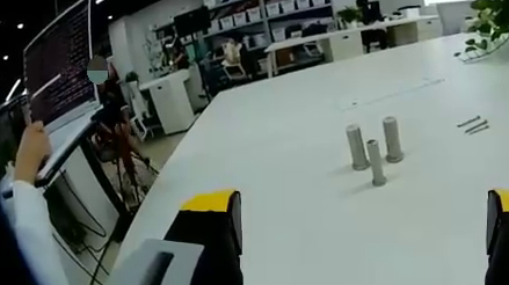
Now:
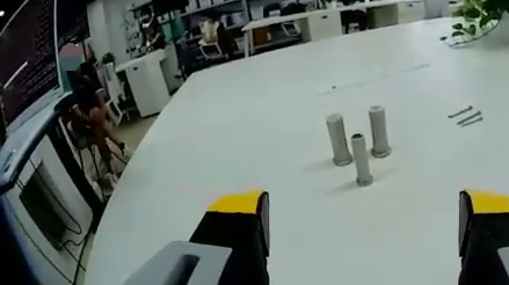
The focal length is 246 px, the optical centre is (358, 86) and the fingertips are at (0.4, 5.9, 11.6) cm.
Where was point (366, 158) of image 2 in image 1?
[380, 162]
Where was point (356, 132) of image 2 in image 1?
[370, 139]
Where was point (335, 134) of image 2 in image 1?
[354, 143]
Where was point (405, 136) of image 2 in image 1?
[418, 143]
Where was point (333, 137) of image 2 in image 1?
[352, 145]
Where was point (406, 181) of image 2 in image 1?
[416, 182]
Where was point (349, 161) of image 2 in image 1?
[366, 166]
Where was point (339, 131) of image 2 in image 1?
[357, 139]
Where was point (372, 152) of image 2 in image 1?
[387, 158]
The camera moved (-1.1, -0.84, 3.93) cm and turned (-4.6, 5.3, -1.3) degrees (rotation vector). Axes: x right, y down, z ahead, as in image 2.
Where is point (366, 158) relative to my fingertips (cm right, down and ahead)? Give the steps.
Match in image 1: (380, 162)
Lens distortion: small
Without the rotation = (380, 162) rotated by (4.6, -5.3, 1.3) degrees = (355, 141)
Shift in y = 141 - 158 = -17 px
Pixels from centre = 141 - 86 = 55 px
Depth = (focal length * move down - pixels from centre * move ahead) / shift = (246 * (-0.84) - 55 * 3.93) / (-17) = (-206.64 - 216.15) / (-17) = -422.79 / (-17) = 24.9 cm
Right of the camera: about 0.9 cm
Down from the camera: about 7.6 cm
Offset = (right, down, depth) - fingertips = (0.9, 7.6, 24.9) - (0.4, 5.9, 11.6) = (0.5, 1.7, 13.3) cm
Between the fingers? no
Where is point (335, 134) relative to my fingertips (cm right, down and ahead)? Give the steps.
Match in image 1: (354, 143)
Lens distortion: small
Without the rotation = (354, 143) rotated by (4.6, -5.3, 1.3) degrees = (330, 122)
Shift in y = 122 - 134 = -12 px
Pixels from centre = 122 - 86 = 36 px
Depth = (focal length * move down - pixels from centre * move ahead) / shift = (246 * (-0.84) - 36 * 3.93) / (-12) = (-206.64 - 141.48) / (-12) = -348.12 / (-12) = 29.0 cm
Right of the camera = (x - centre x) * depth / focal length = (335 - 358) * 29.0 / 246 = -2.7 cm
Down from the camera = (y - centre y) * depth / focal length = (134 - 86) * 29.0 / 246 = 5.7 cm
Offset = (right, down, depth) - fingertips = (-2.7, 5.7, 29.0) - (0.4, 5.9, 11.6) = (-3.1, -0.2, 17.4) cm
Between the fingers? no
